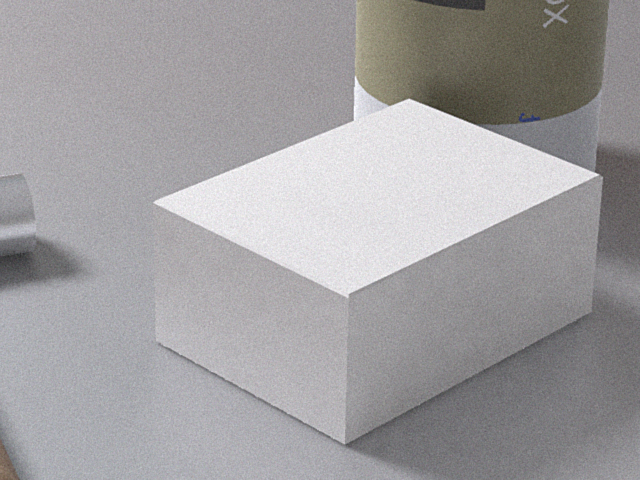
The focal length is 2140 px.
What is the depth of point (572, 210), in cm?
66.2
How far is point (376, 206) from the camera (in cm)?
64.5
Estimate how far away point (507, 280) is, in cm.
65.0
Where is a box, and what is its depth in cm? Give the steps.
Position in the image: (374, 264)
Edge pixels: (177, 351), (602, 181)
Apparent span = sqrt((602 - 177)^2 + (351 - 181)^2) = 458 px
Actual span ≈ 14.2 cm
Distance = focal length * actual span / apparent span = 2140 * 14.2 / 458 = 66.3 cm
